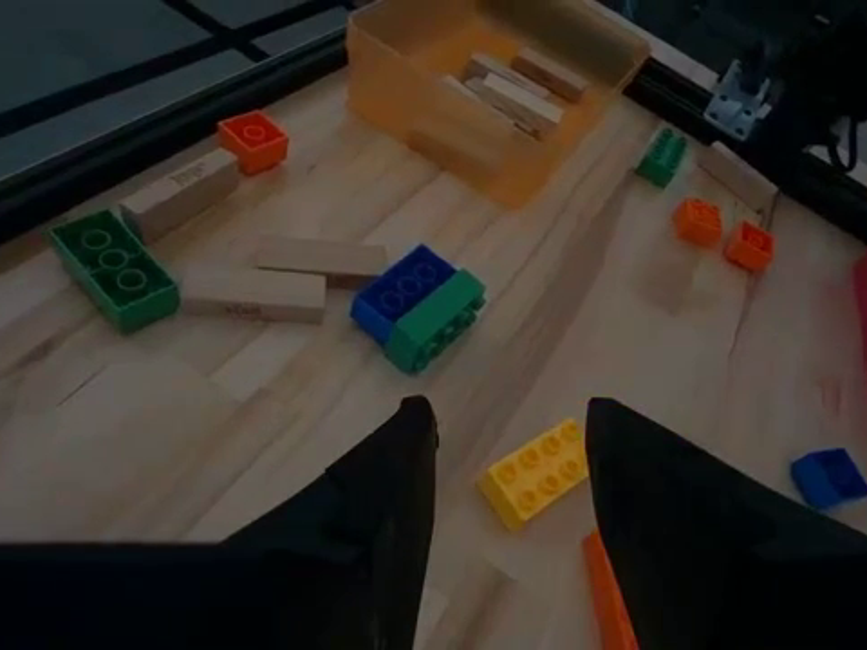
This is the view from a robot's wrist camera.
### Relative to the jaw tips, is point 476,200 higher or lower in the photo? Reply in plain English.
In the photo, point 476,200 appears higher than the jaw tips.

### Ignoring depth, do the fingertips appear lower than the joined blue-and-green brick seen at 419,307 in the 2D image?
Yes.

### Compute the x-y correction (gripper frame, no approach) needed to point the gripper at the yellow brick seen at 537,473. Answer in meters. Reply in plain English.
To line the gripper up with the yellow brick seen at 537,473 in its own frame, it should move 0.027 meters to the right and 0.117 meters down.

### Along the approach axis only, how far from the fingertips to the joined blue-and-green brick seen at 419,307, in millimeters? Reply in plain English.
The along-axis distance from the fingertips to the joined blue-and-green brick seen at 419,307 works out to 213 millimeters.

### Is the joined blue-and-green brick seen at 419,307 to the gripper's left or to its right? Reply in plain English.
Relative to my fingers, the joined blue-and-green brick seen at 419,307 is on my left.

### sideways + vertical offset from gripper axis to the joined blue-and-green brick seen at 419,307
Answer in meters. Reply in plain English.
Aligning the claw with the joined blue-and-green brick seen at 419,307 in the gripper's frame takes 0.036 meters to the left and 0.044 meters down.

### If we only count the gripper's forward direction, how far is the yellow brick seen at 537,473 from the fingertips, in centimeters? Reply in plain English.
Depth-wise, along the approach, the yellow brick seen at 537,473 lies in front of the fingers by 16.2 centimeters.

